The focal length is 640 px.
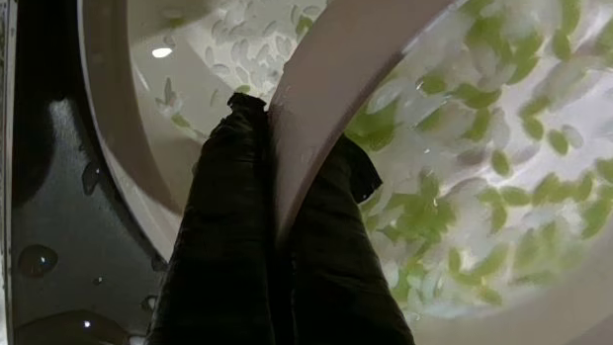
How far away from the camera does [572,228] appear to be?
7.47 inches

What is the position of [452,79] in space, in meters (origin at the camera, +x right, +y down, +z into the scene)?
(0.035, -0.023, 0.167)

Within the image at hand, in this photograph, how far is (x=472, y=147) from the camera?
0.178 m

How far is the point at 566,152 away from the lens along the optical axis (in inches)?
7.20

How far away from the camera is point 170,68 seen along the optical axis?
0.268m

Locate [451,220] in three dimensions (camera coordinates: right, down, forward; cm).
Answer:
(3.9, 1.3, 18.5)

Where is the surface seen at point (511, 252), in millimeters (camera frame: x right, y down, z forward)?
(56, 22, 190)

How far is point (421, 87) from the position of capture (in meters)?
0.166

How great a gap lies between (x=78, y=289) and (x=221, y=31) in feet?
0.444

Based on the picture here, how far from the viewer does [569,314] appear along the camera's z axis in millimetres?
193

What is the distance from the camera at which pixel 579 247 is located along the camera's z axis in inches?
7.52

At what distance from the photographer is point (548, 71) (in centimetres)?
17.1

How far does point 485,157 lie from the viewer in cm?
18.0

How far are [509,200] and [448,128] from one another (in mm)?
29
